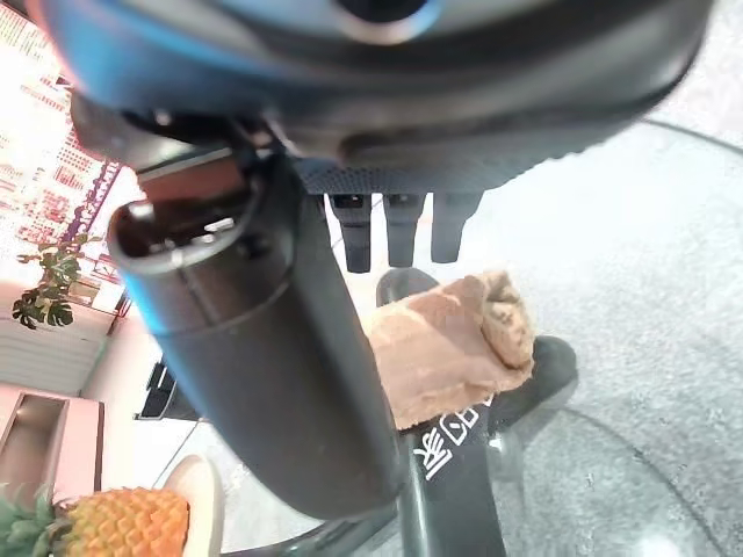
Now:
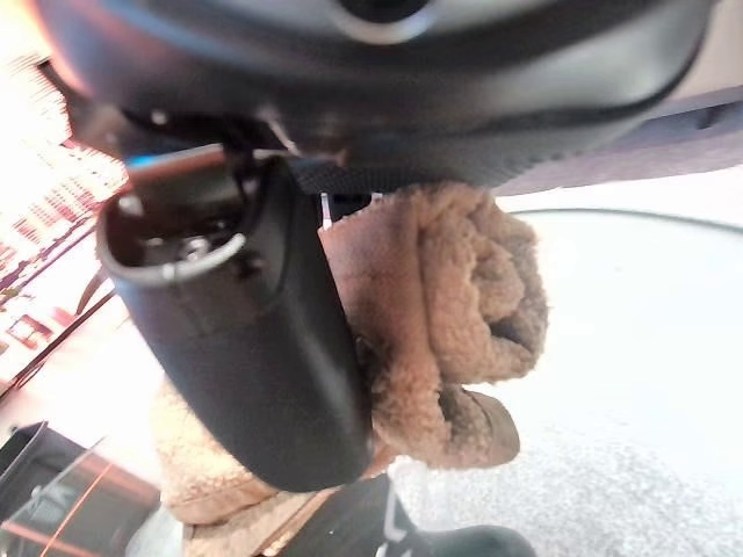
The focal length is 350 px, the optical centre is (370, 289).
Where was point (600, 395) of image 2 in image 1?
[628, 231]
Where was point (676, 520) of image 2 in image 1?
[681, 314]
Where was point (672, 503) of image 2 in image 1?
[679, 302]
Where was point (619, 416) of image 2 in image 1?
[642, 245]
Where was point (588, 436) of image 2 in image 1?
[615, 266]
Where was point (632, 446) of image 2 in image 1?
[651, 267]
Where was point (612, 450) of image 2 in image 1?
[634, 273]
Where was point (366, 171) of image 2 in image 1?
on the gripper
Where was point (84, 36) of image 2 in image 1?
on the gripper
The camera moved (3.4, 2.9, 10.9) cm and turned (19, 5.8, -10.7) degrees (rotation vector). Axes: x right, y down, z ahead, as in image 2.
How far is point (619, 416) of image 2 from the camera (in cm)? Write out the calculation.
Same point in image 1: (642, 245)
Lens distortion: small
Corrected for the turn = (642, 245) rotated by (-19, -5.8, 10.7) degrees = (590, 408)
Disparity in x = 590 - 619 = -29 px
Pixels from centre = 590 - 370 = 220 px
Depth = (focal length * move right - pixels from centre * move ahead) / disparity = (350 * 3.4 - 220 * 10.9) / (-29) = (1190 - 2398) / (-29) = -1208 / (-29) = 41.7 cm
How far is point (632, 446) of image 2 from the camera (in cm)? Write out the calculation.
Same point in image 1: (651, 267)
Lens distortion: small
Corrected for the turn = (651, 267) rotated by (-19, -5.8, 10.7) degrees = (599, 432)
Disparity in x = 599 - 632 = -33 px
Pixels from centre = 599 - 370 = 229 px
Depth = (focal length * move right - pixels from centre * move ahead) / disparity = (350 * 3.4 - 229 * 10.9) / (-33) = (1190 - 2496.1) / (-33) = -1306.1 / (-33) = 39.6 cm
